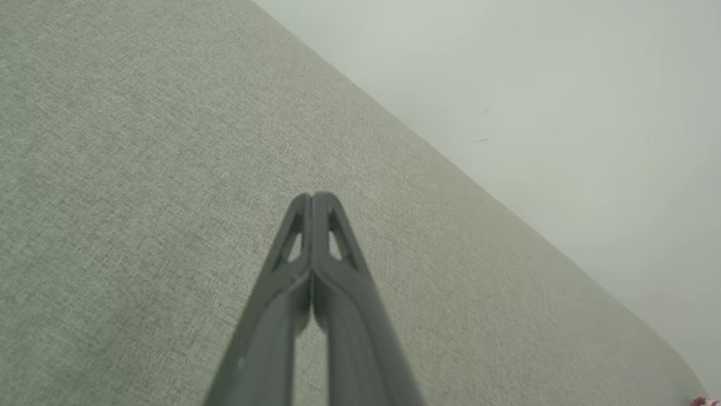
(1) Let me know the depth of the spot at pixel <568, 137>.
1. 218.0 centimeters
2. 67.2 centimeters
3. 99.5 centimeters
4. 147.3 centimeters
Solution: 2
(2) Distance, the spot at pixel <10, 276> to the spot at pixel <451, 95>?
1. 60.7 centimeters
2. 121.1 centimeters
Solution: 1
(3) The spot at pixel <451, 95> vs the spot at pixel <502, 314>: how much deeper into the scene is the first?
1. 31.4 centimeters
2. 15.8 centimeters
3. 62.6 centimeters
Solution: 1
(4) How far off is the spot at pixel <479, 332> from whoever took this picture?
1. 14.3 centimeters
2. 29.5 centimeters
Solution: 2
